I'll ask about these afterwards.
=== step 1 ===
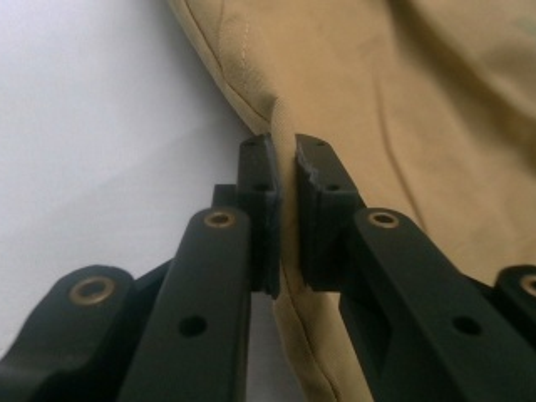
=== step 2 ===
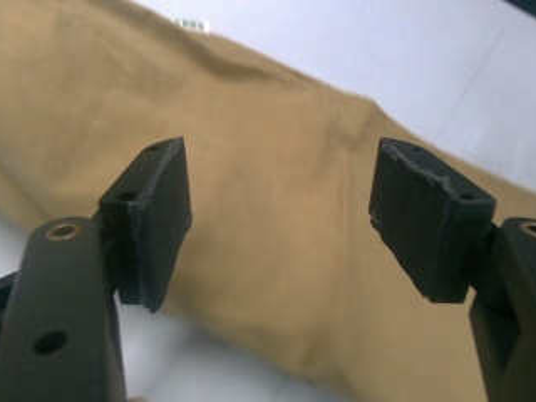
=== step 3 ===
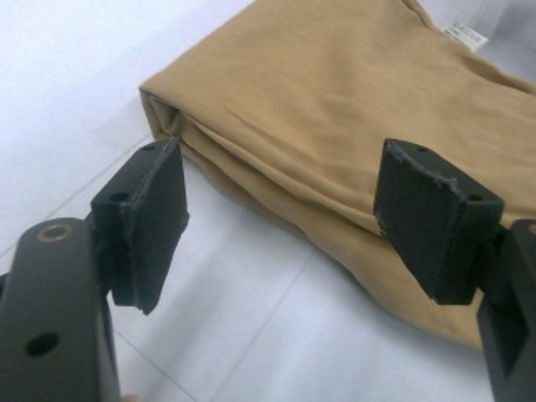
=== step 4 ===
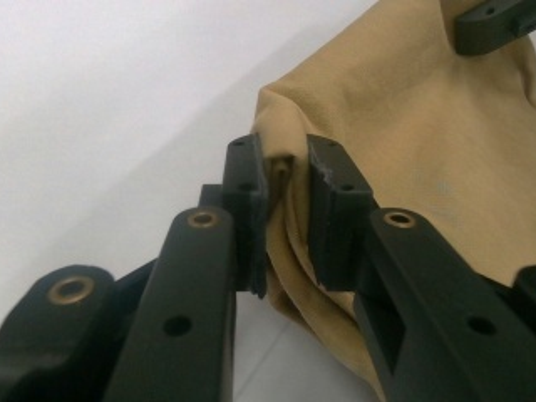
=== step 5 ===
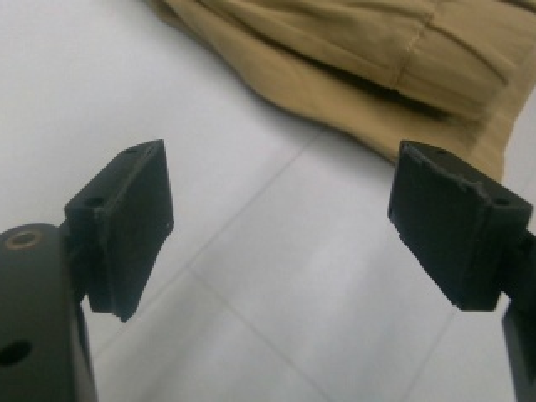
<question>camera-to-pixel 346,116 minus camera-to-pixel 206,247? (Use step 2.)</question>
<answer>The difference in camera distance, pixel 346,116 minus pixel 206,247, is 7.3 centimetres.</answer>
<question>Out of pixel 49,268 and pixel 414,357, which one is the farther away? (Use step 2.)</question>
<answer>Seen from the camera, of pixel 49,268 and pixel 414,357 the further one is pixel 414,357.</answer>
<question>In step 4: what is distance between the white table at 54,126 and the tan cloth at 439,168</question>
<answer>Between the white table at 54,126 and the tan cloth at 439,168, the distance is 18.7 centimetres.</answer>
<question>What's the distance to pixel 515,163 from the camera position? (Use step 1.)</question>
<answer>The depth of pixel 515,163 is 16.5 centimetres.</answer>
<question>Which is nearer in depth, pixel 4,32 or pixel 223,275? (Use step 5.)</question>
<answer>Between pixel 223,275 and pixel 4,32, the nearer to the camera turns out to be pixel 223,275.</answer>
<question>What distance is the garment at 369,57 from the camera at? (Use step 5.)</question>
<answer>The distance between the lens and the garment at 369,57 is 17.0 centimetres.</answer>
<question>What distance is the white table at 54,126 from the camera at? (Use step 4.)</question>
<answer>The white table at 54,126 has a depth from the camera of 16.4 centimetres.</answer>
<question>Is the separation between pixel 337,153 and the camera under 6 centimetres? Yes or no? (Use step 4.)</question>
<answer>No.</answer>
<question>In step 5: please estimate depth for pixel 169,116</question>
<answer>The image puts pixel 169,116 at a depth of 17.2 centimetres.</answer>
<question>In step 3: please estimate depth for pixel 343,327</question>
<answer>The depth at pixel 343,327 is 14.4 centimetres.</answer>
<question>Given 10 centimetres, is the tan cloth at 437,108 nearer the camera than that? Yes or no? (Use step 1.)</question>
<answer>No.</answer>
